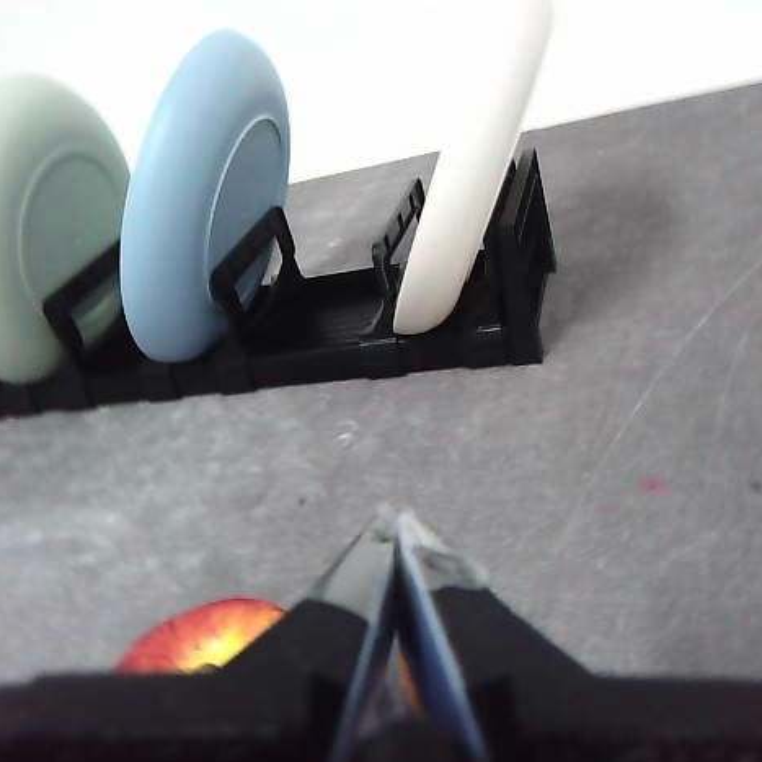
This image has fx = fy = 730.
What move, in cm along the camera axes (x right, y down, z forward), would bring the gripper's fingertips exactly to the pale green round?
(-21.2, -15.2, 29.5)
